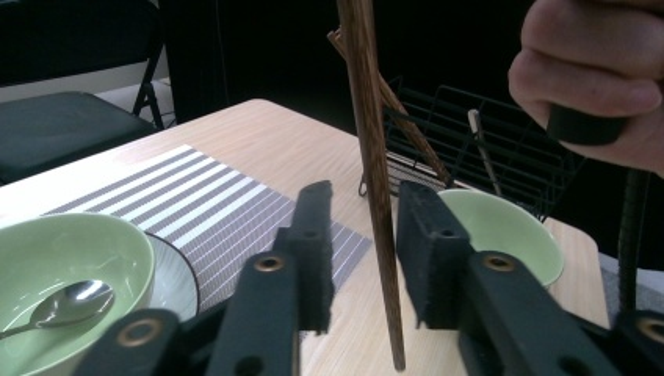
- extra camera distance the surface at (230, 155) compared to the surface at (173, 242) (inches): 6
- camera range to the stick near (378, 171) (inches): 3
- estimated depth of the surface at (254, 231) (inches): 14
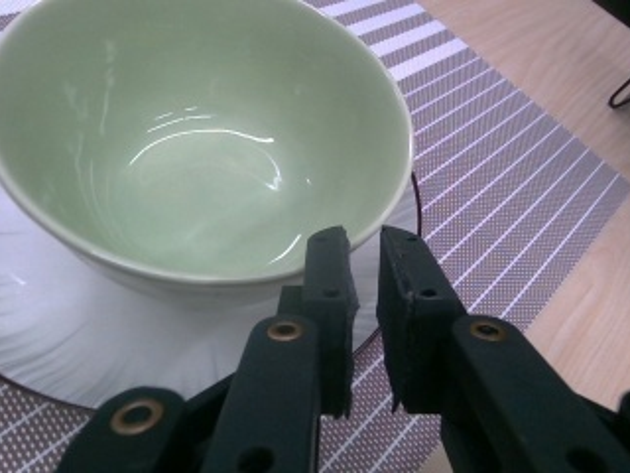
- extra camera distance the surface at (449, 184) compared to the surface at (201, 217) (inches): 2
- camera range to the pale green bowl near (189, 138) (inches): 7
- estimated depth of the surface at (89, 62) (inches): 6
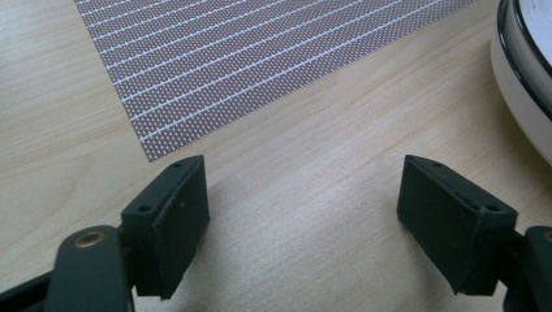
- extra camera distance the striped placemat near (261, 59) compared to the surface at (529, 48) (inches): 2
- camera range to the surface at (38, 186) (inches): 4
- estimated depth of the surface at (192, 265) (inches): 4
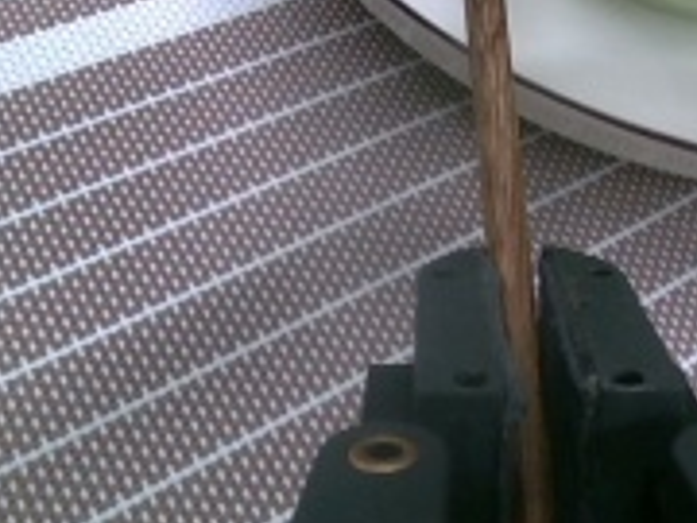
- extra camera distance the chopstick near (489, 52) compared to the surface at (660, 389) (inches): 1
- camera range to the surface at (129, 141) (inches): 6
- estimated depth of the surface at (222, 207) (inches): 6
